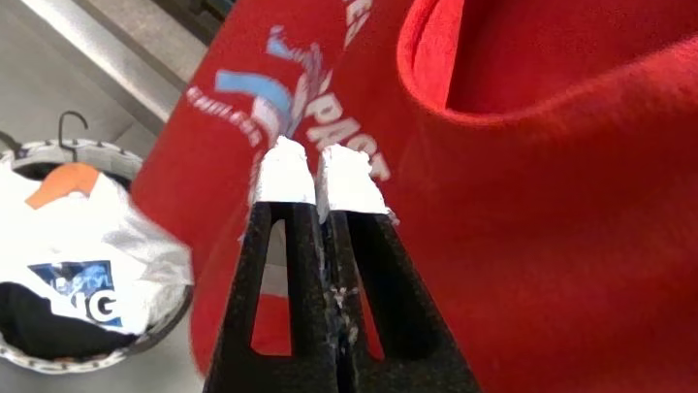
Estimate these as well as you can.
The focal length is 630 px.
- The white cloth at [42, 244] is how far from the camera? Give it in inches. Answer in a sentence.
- The camera is separated from the white cloth at [42, 244] by 33 in.
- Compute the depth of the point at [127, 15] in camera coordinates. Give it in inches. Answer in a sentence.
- Relative to the camera, the point at [127, 15] sits at a depth of 43 in.
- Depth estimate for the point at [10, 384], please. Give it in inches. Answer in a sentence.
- In this image, the depth of the point at [10, 384] is roughly 41 in.
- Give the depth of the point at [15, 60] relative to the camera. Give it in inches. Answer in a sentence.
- Measured from the camera, the point at [15, 60] is 48 in away.
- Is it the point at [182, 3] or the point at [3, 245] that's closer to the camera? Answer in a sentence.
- When the point at [182, 3] and the point at [3, 245] are compared by distance to the camera, the closer is the point at [3, 245].
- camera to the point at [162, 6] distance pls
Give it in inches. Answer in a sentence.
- Seen from the camera, the point at [162, 6] lies at a depth of 44 in.
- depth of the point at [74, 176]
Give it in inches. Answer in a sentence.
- The point at [74, 176] lies at roughly 36 in from the camera.
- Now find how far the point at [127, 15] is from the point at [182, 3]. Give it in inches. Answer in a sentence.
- In the real scene, the point at [182, 3] and the point at [127, 15] are separated by 4 in, point to point.
